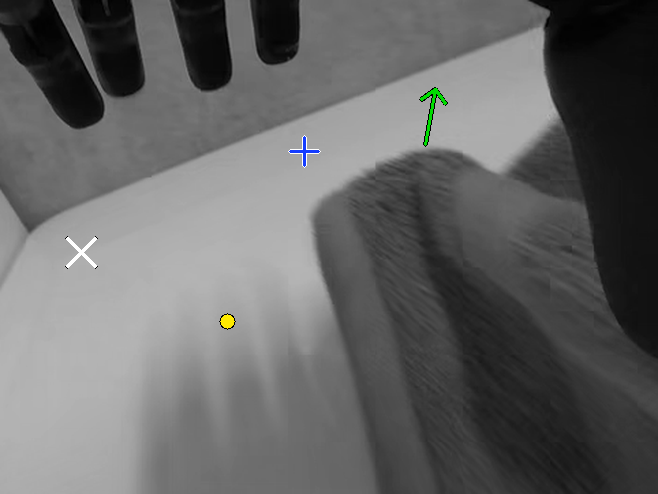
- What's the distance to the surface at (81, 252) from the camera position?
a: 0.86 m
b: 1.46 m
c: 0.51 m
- c
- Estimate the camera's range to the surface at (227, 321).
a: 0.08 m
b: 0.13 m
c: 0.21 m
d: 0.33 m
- d
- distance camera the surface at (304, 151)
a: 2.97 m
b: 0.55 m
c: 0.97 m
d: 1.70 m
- b
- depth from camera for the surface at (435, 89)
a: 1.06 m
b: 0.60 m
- b
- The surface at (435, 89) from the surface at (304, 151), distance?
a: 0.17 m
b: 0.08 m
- a
